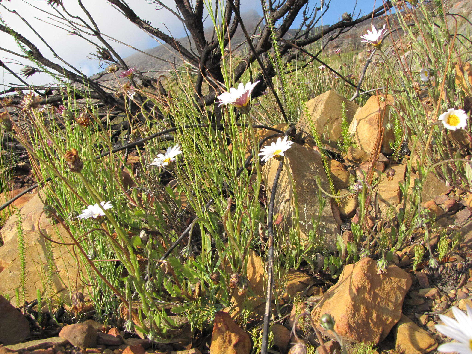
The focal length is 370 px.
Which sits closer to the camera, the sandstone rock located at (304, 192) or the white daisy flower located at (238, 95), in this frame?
the white daisy flower
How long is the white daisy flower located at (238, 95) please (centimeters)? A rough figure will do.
5 cm
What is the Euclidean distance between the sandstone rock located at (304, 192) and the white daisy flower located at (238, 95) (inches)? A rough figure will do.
10 in
